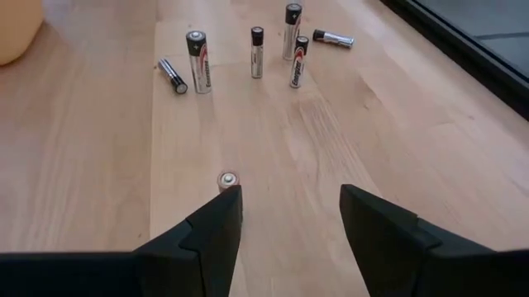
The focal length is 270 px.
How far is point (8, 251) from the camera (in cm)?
13.5
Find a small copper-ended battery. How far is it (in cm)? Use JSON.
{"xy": [228, 178], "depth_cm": 12.2}
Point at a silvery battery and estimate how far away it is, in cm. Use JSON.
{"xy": [302, 40], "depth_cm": 20.2}
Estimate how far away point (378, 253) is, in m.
0.076
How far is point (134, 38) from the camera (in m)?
0.276
